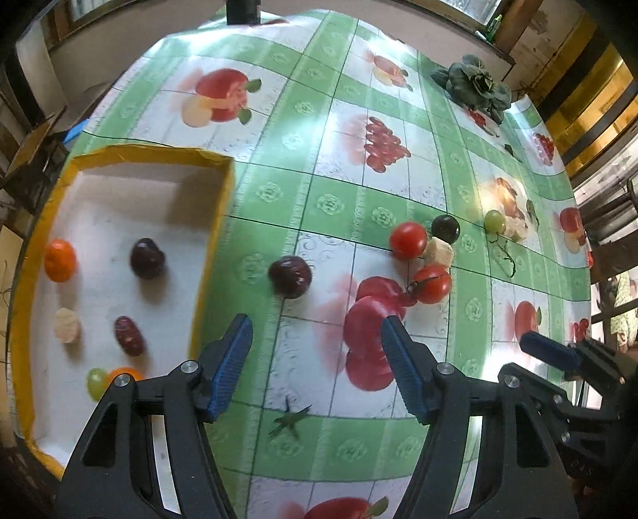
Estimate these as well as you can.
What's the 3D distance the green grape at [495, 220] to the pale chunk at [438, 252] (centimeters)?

Taking depth into account, the green grape at [495, 220] and the pale chunk at [438, 252] are 11.4 cm apart.

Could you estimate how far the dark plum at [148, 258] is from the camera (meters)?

The estimated depth of the dark plum at [148, 258] from the camera is 0.142 m.

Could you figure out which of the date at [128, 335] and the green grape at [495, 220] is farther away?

When the date at [128, 335] and the green grape at [495, 220] are compared by camera distance, the farther is the green grape.

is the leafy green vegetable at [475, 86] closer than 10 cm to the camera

No.

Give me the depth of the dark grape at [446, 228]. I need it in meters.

Along the camera's viewing axis, the dark grape at [446, 228] is 0.199 m out.

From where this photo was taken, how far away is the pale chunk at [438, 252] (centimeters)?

Measured from the camera, the pale chunk at [438, 252] is 18.0 cm away.

